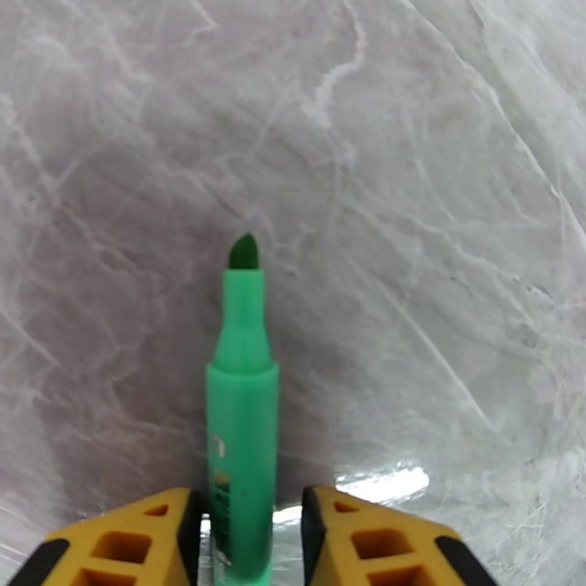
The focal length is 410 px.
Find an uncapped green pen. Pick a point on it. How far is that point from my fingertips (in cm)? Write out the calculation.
Where the fingertips would meet: at (264, 503), depth ≈ 9.0 cm
Uncapped green pen: at (242, 423), depth ≈ 7.7 cm
Forward = object depth - fingertip depth = 7.7 - 9.0 = -1.3 cm
Right of the fingertips ≈ -0.5 cm
Down from the fingertips ≈ -2.5 cm
Straight-line distance = √(forward² + right² + down²) = √((-1.3)² + (-0.5)² + (-2.5)²) = 2.9 cm
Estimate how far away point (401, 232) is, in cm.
9.2
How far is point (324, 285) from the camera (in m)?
0.090
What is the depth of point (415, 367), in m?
0.097
